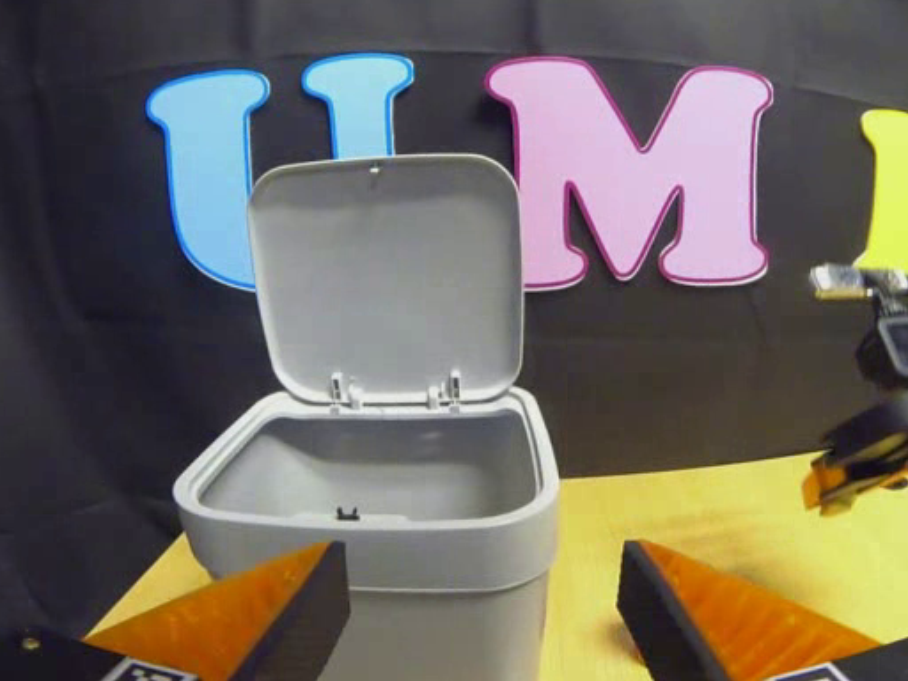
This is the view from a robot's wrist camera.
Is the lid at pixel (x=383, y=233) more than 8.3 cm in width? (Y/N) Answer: Y
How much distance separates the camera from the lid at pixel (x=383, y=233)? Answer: Its depth is about 0.390 m.
